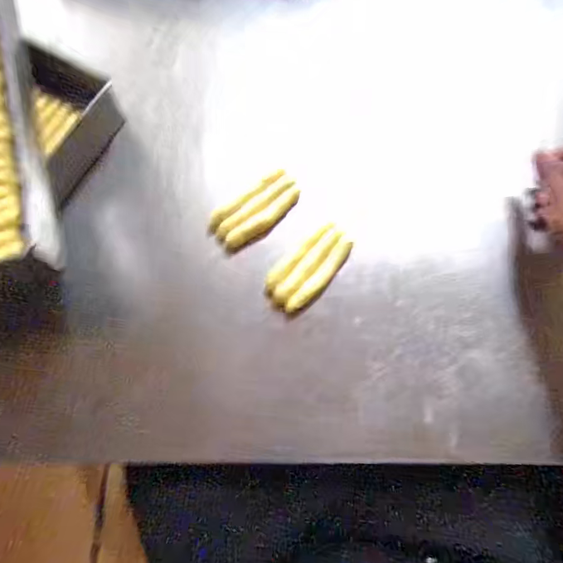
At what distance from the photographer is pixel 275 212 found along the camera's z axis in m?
0.44

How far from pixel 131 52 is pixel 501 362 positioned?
565mm

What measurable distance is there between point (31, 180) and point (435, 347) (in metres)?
0.41

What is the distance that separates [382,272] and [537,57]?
1.457 ft

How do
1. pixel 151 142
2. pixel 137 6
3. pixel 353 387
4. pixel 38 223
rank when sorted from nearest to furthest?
pixel 38 223
pixel 353 387
pixel 151 142
pixel 137 6

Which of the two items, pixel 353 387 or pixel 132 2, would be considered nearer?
pixel 353 387

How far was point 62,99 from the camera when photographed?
46.9cm

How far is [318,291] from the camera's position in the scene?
16.29 inches

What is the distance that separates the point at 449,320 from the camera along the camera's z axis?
1.354 ft

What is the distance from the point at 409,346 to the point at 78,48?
52.2cm

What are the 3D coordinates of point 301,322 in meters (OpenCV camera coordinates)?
(0.021, 0.042, 0.412)

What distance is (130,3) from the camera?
0.55 meters

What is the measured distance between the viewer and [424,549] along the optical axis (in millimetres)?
351

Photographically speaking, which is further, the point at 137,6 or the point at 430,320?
the point at 137,6

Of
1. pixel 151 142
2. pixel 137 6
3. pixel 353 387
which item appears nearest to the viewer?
pixel 353 387

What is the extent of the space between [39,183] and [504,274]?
0.47 meters

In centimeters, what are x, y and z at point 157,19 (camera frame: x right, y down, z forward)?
(-16.8, -35.4, 53.7)

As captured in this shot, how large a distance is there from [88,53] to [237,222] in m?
0.29

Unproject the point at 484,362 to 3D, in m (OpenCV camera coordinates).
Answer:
(0.202, 0.080, 0.396)

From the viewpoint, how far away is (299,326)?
410 mm

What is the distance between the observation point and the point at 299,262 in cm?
41.7

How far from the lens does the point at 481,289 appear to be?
1.372 ft
